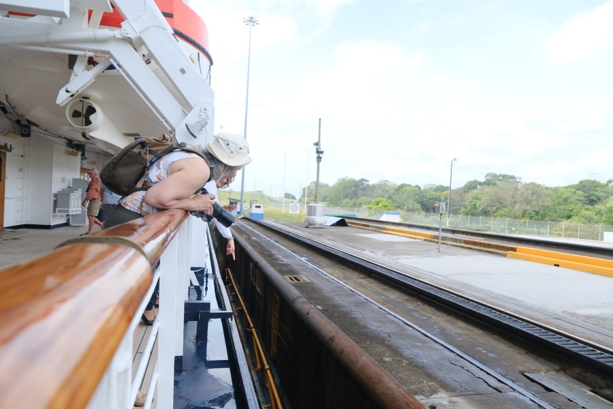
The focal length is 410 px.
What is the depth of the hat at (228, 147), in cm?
228.0
